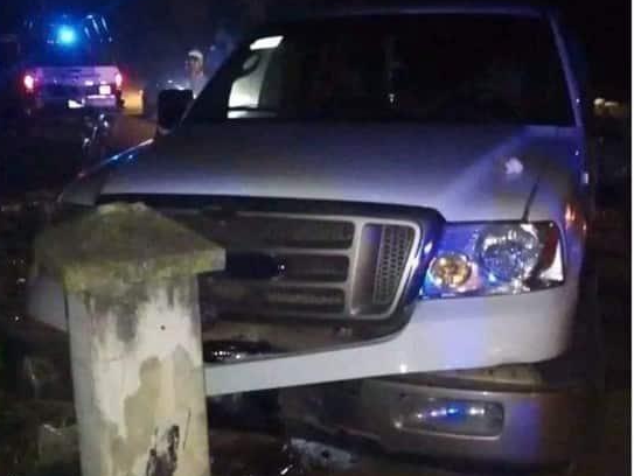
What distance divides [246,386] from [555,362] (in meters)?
0.95

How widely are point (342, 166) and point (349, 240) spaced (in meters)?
0.31

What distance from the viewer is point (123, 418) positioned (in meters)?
3.50

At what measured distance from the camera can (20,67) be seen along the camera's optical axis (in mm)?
16059

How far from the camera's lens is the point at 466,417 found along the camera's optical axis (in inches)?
155

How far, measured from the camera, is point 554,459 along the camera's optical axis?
13.1 feet

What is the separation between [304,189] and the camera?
416cm

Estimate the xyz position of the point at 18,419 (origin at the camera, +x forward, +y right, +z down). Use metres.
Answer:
(4.53, -1.05, 0.64)

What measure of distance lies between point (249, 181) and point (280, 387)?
28.0 inches

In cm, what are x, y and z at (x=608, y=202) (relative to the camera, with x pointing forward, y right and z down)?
(825, 186, -23)

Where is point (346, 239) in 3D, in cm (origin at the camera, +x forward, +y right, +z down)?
(410, 9, 1)

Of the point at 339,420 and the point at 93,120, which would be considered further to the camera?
the point at 93,120

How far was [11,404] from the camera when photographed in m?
4.55

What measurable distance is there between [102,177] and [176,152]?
29 cm

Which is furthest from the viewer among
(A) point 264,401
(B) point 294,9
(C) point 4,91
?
(C) point 4,91

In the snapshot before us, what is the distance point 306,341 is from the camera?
4.07 meters

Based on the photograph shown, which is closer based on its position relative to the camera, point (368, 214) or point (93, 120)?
point (368, 214)

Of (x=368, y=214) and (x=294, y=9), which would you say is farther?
(x=294, y=9)

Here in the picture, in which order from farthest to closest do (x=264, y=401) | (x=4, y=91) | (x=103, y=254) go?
(x=4, y=91), (x=264, y=401), (x=103, y=254)

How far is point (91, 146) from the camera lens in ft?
48.7

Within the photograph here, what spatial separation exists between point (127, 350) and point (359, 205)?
37.8 inches

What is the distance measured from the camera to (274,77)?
5.66m

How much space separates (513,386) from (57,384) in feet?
5.08
